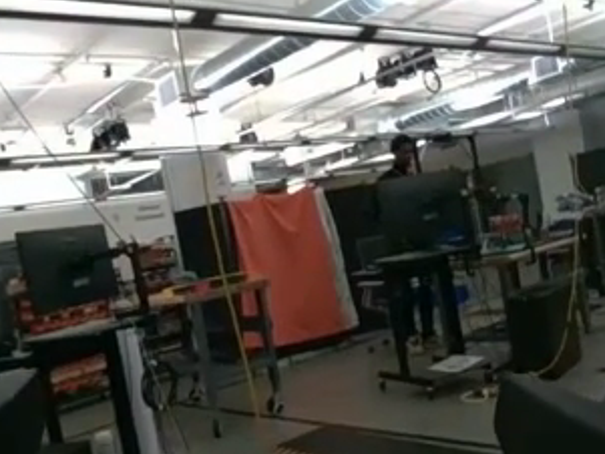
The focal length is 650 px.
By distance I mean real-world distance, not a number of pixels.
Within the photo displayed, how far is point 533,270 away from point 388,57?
7.247ft

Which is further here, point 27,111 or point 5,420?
point 27,111

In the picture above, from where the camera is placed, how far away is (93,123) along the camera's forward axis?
227.99 inches

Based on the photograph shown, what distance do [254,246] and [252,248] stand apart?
1.16 inches

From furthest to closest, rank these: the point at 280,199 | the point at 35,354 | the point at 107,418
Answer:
the point at 280,199
the point at 107,418
the point at 35,354

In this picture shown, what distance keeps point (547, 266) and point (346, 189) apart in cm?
187.9

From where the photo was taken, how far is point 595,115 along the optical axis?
238.36 inches

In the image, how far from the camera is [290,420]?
4.363 m

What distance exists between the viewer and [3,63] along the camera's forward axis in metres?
4.989

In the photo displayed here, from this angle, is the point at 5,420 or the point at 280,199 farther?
the point at 280,199

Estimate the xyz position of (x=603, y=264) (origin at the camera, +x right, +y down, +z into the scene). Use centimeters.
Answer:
(236.9, 31.4, 553.4)

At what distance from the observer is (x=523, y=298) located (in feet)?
15.223

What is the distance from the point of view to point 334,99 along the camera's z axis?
6.119 meters

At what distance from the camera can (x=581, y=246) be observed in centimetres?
544.5

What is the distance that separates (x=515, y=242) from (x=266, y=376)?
219.9 centimetres

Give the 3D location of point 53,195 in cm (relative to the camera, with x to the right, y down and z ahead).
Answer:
(-217.3, -27.8, 547.9)

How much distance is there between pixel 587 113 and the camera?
606.1cm

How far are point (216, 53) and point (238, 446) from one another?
3.308m

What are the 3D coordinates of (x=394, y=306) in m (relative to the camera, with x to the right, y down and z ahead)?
(0.653, 0.586, 4.848)

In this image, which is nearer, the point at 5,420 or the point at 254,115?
the point at 5,420

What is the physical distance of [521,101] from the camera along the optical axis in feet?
20.054

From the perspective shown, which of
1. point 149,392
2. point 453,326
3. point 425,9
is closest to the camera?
point 149,392

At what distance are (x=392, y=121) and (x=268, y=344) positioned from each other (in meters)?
2.397
